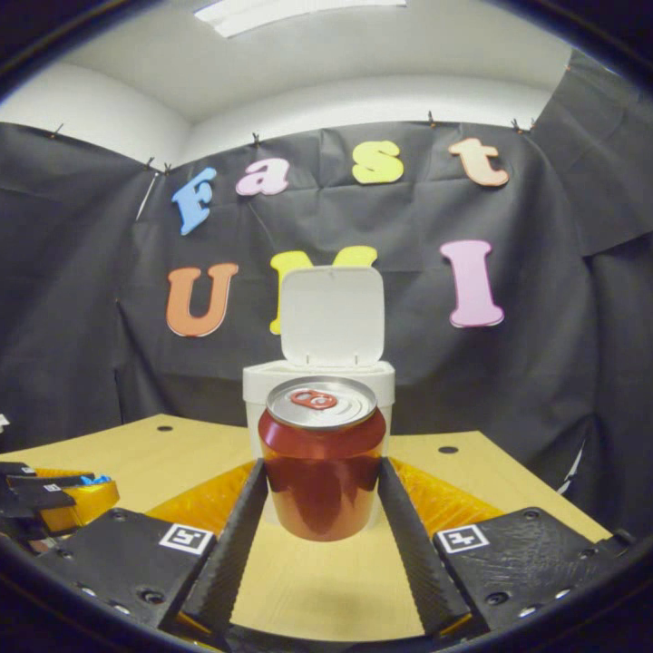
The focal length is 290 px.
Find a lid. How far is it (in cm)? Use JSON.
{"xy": [334, 296], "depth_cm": 53.5}
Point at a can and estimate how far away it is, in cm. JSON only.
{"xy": [321, 420], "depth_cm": 11.5}
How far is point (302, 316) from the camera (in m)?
0.545
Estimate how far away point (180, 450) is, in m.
0.668
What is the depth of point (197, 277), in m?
1.031
